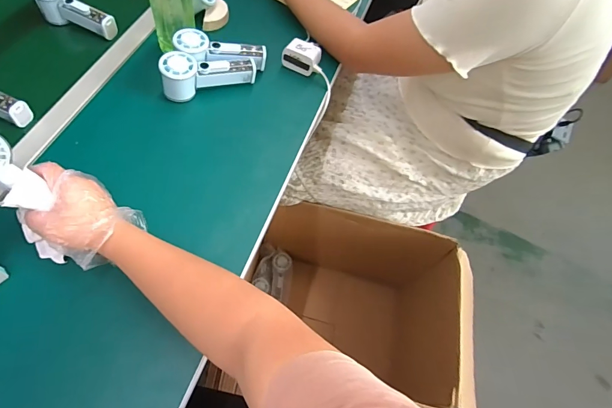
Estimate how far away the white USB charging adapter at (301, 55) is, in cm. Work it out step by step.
Endpoints: (284, 48), (319, 64)
Physical span ≈ 6.8 cm
Span in the image = √((319 - 284)² + (64 - 48)²) = 38 px
Focal length ≈ 370 px
Depth = focal length × physical span / span in the image = 370 × 6.8 / 38 = 66.2 cm
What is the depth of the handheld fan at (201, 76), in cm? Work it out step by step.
Endpoints: (161, 81), (253, 61)
Physical span ≈ 15.7 cm
Span in the image = √((253 - 161)² + (81 - 61)²) = 94 px
Depth = focal length × physical span / span in the image = 370 × 15.7 / 94 = 61.8 cm
